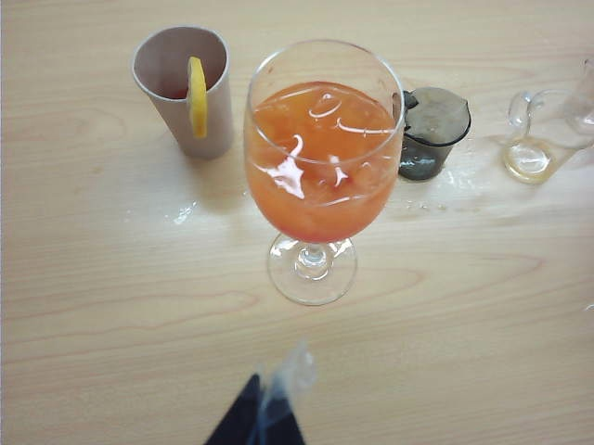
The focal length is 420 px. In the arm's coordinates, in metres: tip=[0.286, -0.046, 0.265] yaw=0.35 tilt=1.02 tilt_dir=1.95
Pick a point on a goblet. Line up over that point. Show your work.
Goblet: pixel (320, 168)
Where the gripper would land: (300, 439)
Offset right in the image ≈ 0.012 m
Offset up in the image ≈ 0.090 m
Image right, in the arm's axes = (cos(yaw), sin(yaw)) = (cos(0.35), sin(0.35)) = (0.939, 0.343)
Image up, in the arm's axes = (-sin(yaw), cos(yaw)) = (-0.343, 0.939)
Move = offset right · image right + offset up · image up = 0.012 · (0.939, 0.343) + 0.090 · (-0.343, 0.939) = (-0.020, 0.089) m
Target = tip + move = (0.286, -0.046) + (-0.020, 0.089) = (0.266, 0.043) m
Distance to move = √((-0.020)² + 0.089²) = 0.091 m
Lined up to begin with (within 0.02 m)? 0.091 ≥ 0.02, so no
